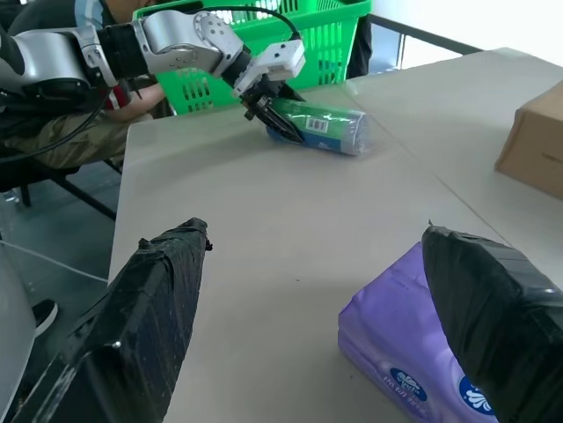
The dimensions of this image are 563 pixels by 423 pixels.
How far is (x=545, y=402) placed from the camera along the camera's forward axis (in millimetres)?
58

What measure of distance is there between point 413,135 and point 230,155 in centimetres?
25.8

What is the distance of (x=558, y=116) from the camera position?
0.334 m

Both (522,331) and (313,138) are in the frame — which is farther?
(313,138)

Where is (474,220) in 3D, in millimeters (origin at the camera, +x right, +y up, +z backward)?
(202, -10, -353)

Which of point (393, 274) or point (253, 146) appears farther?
point (253, 146)

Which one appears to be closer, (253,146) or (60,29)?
(60,29)

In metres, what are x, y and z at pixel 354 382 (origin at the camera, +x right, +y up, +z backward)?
(0.055, -0.120, -0.243)

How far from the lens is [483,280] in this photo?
7.1 cm

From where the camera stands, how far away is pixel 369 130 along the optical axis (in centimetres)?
50.1

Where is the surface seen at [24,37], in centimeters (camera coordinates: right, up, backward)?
(-25.0, 17.2, -33.9)

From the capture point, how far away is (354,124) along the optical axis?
1.402 feet

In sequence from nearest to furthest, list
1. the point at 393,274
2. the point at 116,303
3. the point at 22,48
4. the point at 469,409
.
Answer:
the point at 116,303
the point at 469,409
the point at 393,274
the point at 22,48

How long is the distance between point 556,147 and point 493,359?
0.381m

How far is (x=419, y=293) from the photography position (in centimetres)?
21.1

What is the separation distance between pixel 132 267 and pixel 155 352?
0.67 inches

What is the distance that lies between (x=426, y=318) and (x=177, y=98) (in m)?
0.534

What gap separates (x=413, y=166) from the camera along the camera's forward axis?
16.90 inches

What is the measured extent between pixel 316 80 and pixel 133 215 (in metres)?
0.401

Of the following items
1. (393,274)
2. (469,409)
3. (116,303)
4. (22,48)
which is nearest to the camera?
(116,303)

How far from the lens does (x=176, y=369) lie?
7.6 cm

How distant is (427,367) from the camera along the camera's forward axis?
18.0cm

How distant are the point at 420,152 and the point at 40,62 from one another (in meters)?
0.441
